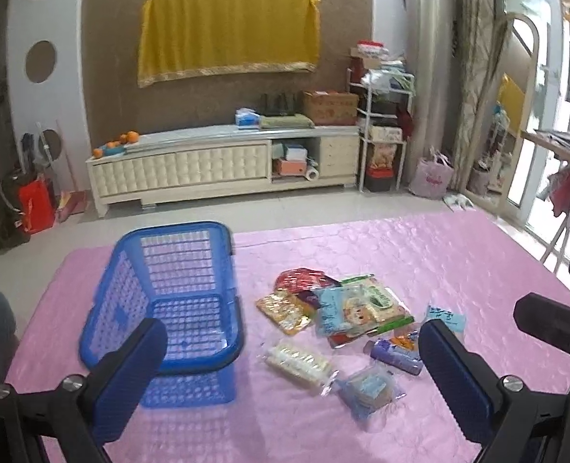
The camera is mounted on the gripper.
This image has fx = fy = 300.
**Question:** Tell me which of the spot at pixel [289, 129] and the spot at pixel [407, 340] sits nearer to the lens.
**Answer:** The spot at pixel [407, 340].

**Question:** Depth of the spot at pixel [215, 390] from the viewer? In cm, please.
**Answer:** 29 cm.

**Question:** What's the straight distance from the spot at pixel [220, 179] over to the spot at pixel [157, 30]? In cm, please.
**Answer:** 107 cm.

**Question:** is the spot at pixel [157, 30] behind the spot at pixel [411, 192] depth-wise
Write 1 for yes and 0 for no.
**Answer:** 0

**Question:** Work out how far the spot at pixel [477, 162] is from the camera's viewpoint. In cm, please.
**Answer:** 199 cm.

